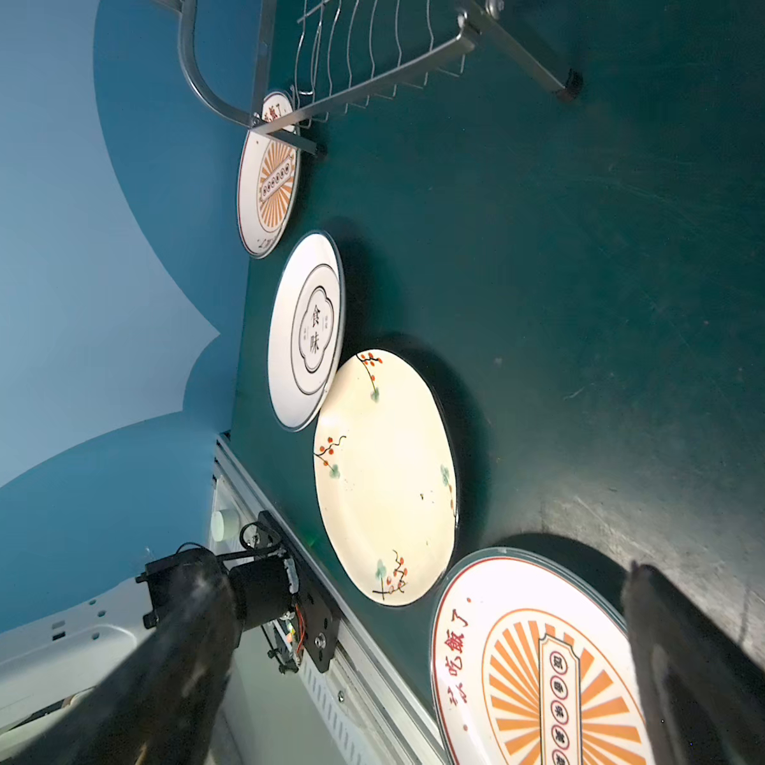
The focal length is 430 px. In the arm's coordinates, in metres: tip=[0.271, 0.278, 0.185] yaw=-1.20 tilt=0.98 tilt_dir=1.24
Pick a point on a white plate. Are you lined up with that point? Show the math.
White plate: pixel (382, 458)
Spot straight below the gripper: (679, 483)
Gap right in the image ≈ -0.234 m
Gap up in the image ≈ -0.011 m, ignoring height (the point only appears above the landing spot because of the viewpoint)
Image right, in the arm's axes = (cos(yaw), sin(yaw)) = (cos(-1.20), sin(-1.20)) = (0.362, -0.932)
Image up, in the arm's axes = (-sin(yaw), cos(yaw)) = (0.932, 0.362)
Move = gap right × image right + gap up × image up = -0.234 × (0.362, -0.932) + (-0.011) × (0.932, 0.362) = (-0.095, 0.214) m
Target = tip + move = (0.271, 0.278) + (-0.095, 0.214) = (0.176, 0.492) m
Distance to move = √((-0.095)² + 0.214²) = 0.234 m
Lined up (within 0.02 m)? 0.234 ≥ 0.02, so no
